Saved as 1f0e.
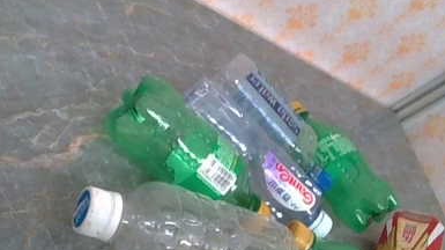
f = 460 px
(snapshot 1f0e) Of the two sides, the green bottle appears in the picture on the left.
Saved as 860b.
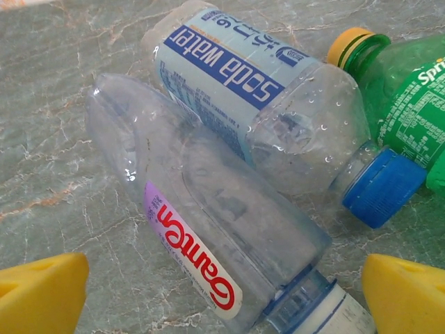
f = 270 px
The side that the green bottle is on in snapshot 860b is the right.
